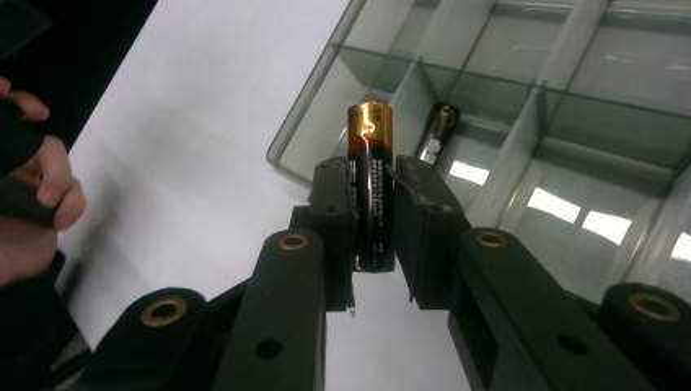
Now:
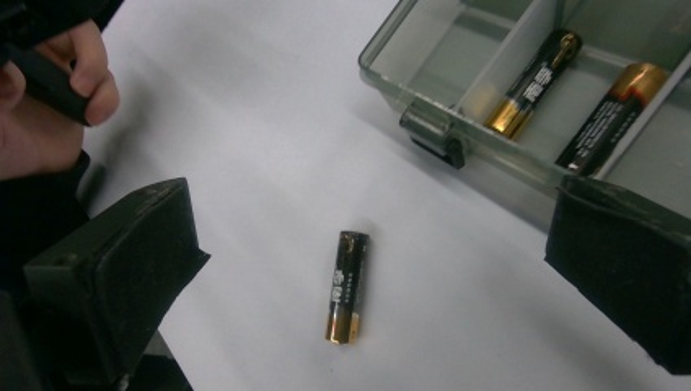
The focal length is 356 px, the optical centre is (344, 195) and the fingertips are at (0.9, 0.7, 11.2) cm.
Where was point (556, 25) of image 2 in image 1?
[435, 98]
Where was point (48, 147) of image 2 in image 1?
[20, 257]
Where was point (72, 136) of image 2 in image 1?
[45, 242]
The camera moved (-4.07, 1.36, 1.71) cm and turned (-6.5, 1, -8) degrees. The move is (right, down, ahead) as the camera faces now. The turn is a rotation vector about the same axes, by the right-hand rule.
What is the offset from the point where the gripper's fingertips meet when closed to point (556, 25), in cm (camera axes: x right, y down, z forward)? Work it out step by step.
In image 1: (435, 98)
Lens distortion: small
Without the rotation = (435, 98) rotated by (6.5, -1, 8) degrees = (447, 68)
Parallax in x = 447 - 556 = -109 px
Pixels from centre = 447 - 344 = 103 px
Depth = (focal length * move right - pixels from centre * move ahead) / parallax = (356 * (-4.07) - 103 * 1.71) / (-109) = (-1448.92 - 176.13) / (-109) = -1625.05 / (-109) = 14.9 cm
Right of the camera: about 8.9 cm
Down from the camera: about -7.3 cm
From the fingertips = (right, down, depth) - fingertips = (8.9, -7.3, 14.9) - (0.9, 0.7, 11.2) = (8.0, -8.0, 3.7) cm
If I closed now, would that point be between the fingertips? no
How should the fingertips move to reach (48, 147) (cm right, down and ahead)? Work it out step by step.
In image 1: (20, 257)
Lens distortion: small
Without the rotation = (20, 257) rotated by (6.5, -1, 8) degrees = (8, 170)
Parallax in x = 8 - 48 = -40 px
Pixels from centre = 8 - 344 = -336 px
Depth = (focal length * move right - pixels from centre * move ahead) / parallax = (356 * (-4.07) - (-336) * 1.71) / (-40) = (-1448.92 - (-574.56)) / (-40) = -874.36 / (-40) = 21.9 cm
Right of the camera: about -18.5 cm
Down from the camera: about -3.0 cm
From the fingertips = (right, down, depth) - fingertips = (-18.5, -3.0, 21.9) - (0.9, 0.7, 11.2) = (-19.4, -3.7, 10.7) cm
If I closed now, would that point be between the fingertips? no
